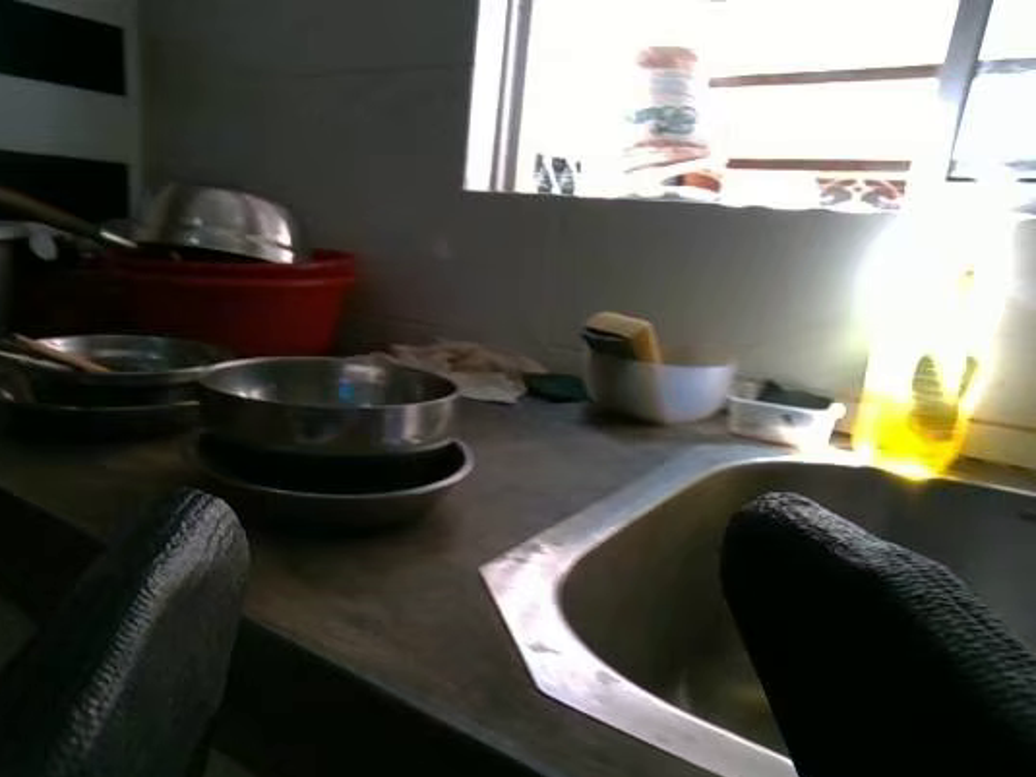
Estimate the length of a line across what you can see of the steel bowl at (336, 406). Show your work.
Actual size: about 13.7 cm
Edges: (199, 398), (454, 413)
Size in the image = sqrt((454 - 199)^2 + (413 - 398)^2) = 255 px
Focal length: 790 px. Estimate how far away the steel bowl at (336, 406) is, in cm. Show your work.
Distance = focal length * actual size / size in the image = 790 * 13.7 / 255 = 42.4 cm
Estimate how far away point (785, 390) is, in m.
0.716
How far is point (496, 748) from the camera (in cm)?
25.1
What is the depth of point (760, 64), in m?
0.908
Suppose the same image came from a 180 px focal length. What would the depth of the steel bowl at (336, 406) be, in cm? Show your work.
Distance = focal length * actual size / size in the image = 180 * 13.7 / 255 = 9.7 cm
